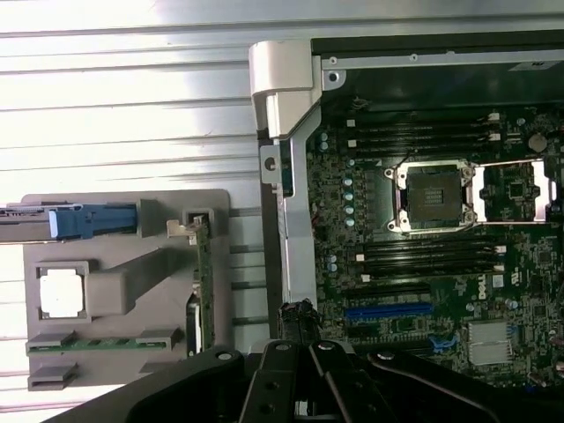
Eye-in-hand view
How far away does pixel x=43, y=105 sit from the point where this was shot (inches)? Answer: 14.4 in
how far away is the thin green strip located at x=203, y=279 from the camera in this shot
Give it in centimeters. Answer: 30.0 cm
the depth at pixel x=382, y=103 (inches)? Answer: 13.2 in
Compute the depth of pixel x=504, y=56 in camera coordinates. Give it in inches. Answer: 8.4 in
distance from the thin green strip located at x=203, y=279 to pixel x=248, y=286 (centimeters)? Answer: 8.9 cm
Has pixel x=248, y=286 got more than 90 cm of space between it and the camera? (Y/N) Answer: N
